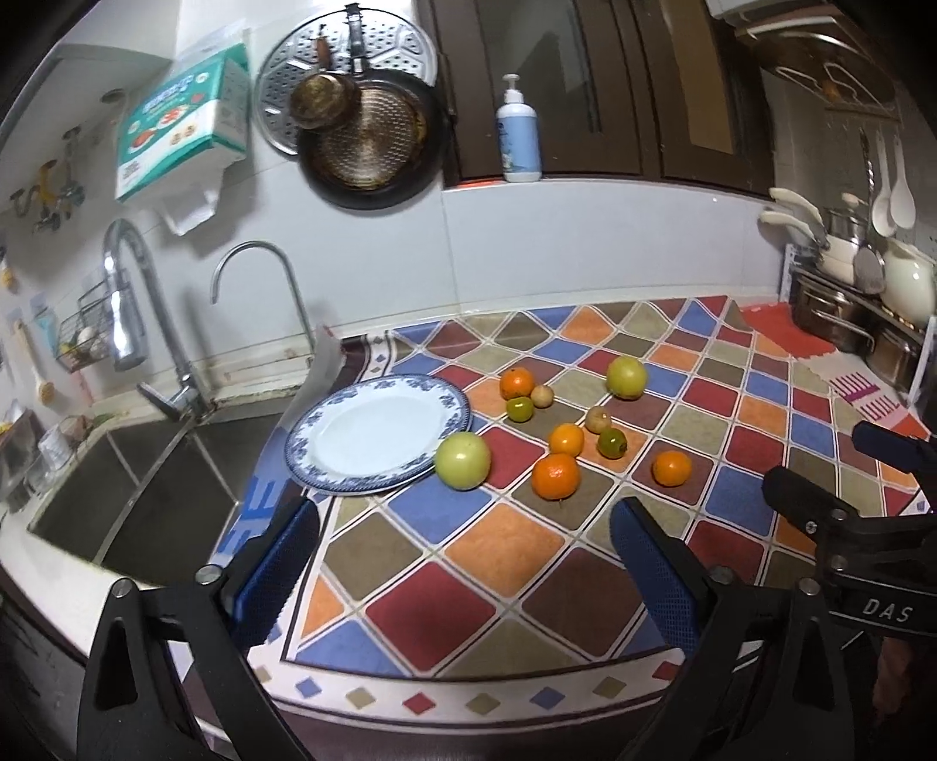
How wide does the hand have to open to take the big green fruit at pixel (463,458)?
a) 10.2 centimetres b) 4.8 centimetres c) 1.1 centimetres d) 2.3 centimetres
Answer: b
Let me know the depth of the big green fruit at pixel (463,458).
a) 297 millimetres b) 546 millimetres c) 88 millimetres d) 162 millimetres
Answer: a
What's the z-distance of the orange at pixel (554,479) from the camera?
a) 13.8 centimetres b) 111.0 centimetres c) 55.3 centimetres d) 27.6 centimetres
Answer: d
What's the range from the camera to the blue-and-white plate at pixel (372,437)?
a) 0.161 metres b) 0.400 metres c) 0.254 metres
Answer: b
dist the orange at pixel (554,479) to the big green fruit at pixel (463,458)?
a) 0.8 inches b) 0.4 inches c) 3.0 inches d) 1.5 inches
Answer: c
